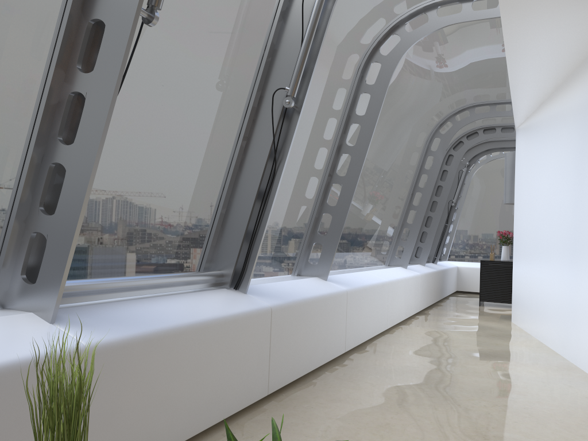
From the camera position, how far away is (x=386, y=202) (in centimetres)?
697

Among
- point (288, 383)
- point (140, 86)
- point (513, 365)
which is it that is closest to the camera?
point (140, 86)

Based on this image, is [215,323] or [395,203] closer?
[215,323]

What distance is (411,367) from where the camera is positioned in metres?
4.47

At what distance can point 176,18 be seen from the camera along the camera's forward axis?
256 centimetres

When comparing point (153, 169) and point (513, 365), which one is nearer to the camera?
point (153, 169)

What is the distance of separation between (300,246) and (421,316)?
3662mm

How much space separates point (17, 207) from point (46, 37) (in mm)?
687

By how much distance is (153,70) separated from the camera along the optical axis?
2.53 meters

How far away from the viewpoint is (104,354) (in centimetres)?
203

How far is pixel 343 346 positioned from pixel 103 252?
2.68 meters

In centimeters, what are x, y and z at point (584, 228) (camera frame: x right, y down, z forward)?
(269, 8, 471)

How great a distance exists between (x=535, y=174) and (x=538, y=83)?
1371mm

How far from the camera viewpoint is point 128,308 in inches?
97.6

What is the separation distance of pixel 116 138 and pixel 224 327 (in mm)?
1158

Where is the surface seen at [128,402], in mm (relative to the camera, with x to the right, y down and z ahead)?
(-701, 774, 2161)

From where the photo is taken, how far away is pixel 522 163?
7248 mm

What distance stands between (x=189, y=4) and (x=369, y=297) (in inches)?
144

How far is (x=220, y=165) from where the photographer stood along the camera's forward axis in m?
3.29

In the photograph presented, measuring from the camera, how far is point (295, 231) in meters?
4.62

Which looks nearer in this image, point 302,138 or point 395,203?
point 302,138

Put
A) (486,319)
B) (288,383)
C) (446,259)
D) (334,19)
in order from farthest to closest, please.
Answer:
(446,259), (486,319), (334,19), (288,383)

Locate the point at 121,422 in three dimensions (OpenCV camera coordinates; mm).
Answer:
(-720, 844, 2124)
